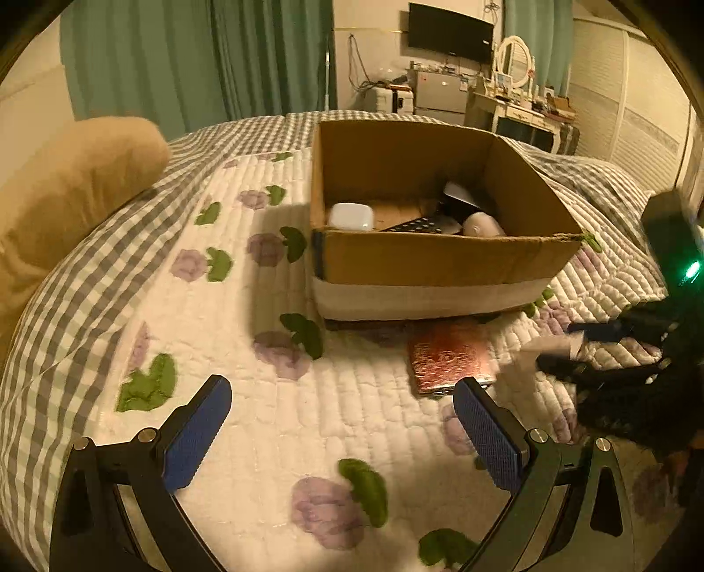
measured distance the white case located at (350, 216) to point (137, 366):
0.240 m.
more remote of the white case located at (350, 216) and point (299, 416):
The white case located at (350, 216).
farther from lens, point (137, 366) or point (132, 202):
Point (132, 202).
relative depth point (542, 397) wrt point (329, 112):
-0.338 m.
